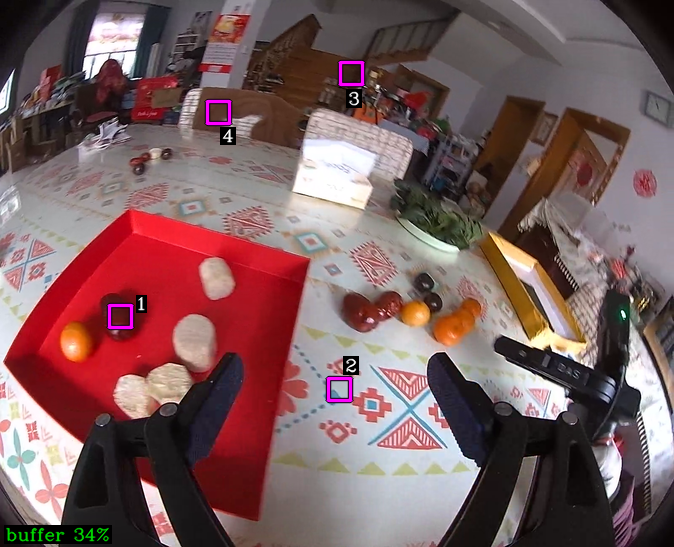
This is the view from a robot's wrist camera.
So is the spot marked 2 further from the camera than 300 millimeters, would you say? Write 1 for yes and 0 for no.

0

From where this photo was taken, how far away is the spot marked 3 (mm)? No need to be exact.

Approx. 3050 millimeters

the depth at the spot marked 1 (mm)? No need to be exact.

Approx. 154 millimeters

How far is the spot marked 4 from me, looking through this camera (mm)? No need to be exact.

Approx. 720 millimeters

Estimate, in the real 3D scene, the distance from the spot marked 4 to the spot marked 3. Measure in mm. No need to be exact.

Approx. 3605 millimeters

